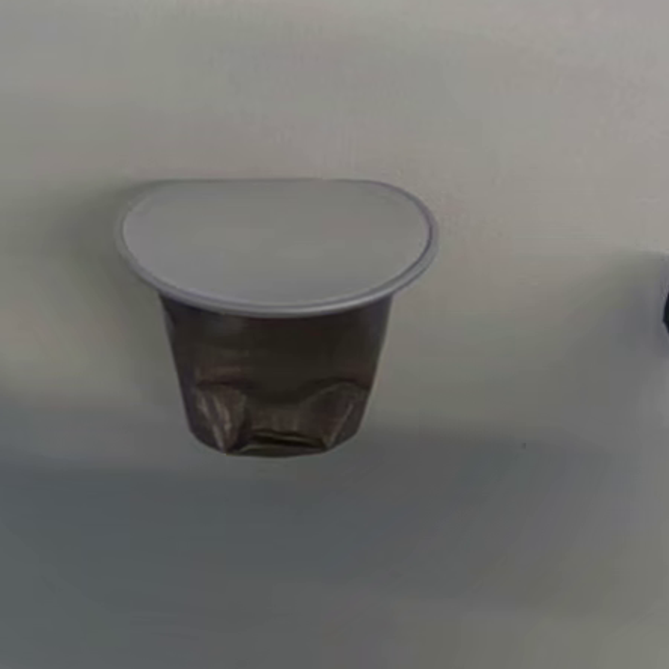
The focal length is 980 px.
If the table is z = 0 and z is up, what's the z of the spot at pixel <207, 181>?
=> Its height is 0.0 cm.
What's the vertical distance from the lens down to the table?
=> The camera is at 13.0 cm.
